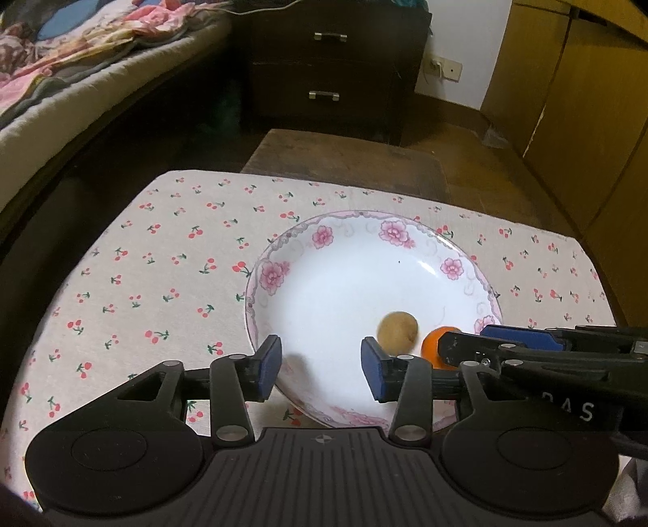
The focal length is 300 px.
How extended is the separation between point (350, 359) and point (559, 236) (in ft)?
1.140

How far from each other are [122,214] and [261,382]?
289 mm

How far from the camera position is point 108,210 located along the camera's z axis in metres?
0.331

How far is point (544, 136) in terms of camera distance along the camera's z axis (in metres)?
0.745

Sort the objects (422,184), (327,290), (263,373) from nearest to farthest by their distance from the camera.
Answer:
(263,373) → (327,290) → (422,184)

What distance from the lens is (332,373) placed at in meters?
0.197

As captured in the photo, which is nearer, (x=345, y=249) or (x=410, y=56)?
(x=345, y=249)

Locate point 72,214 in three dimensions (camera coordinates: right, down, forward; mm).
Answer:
(-291, -69, 257)

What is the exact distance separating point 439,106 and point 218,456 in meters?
1.499

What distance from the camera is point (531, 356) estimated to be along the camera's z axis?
0.097 m

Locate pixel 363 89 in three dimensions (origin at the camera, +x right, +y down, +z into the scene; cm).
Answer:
(12.6, -57.6, 81.8)

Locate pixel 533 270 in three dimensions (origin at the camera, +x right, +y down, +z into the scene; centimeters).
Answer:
(23.9, -0.4, 28.3)

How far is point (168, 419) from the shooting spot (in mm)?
61

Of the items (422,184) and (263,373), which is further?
(422,184)

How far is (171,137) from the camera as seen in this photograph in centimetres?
50.0

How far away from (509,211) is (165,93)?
997 millimetres

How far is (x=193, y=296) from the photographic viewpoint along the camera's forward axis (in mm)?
229

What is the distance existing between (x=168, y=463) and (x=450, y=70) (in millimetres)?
1502

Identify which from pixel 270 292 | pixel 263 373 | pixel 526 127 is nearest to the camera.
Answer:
pixel 263 373

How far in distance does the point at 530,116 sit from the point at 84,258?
4.189 feet

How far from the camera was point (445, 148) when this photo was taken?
1.063 meters

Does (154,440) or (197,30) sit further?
(197,30)

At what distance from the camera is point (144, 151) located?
0.411 meters
